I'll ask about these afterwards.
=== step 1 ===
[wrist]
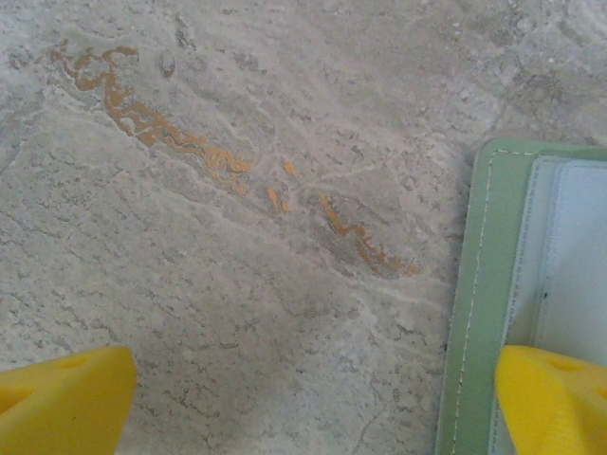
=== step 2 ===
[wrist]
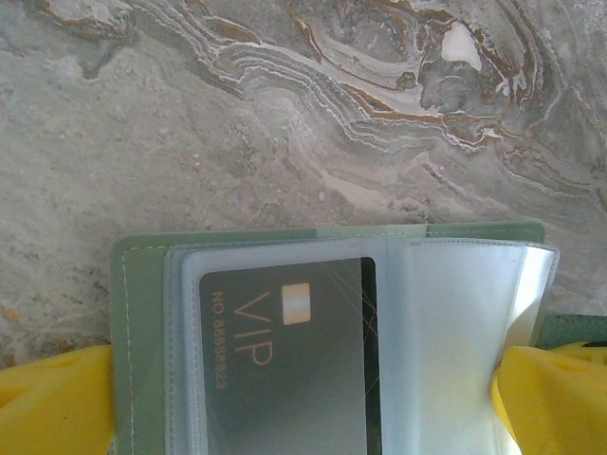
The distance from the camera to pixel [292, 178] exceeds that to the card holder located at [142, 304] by 29 millimetres.
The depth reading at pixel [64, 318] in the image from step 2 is 92 millimetres.
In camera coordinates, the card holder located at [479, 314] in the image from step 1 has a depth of 92 millimetres.
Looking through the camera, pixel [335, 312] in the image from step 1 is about 102 millimetres away.
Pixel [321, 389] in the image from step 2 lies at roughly 109 millimetres from the camera.
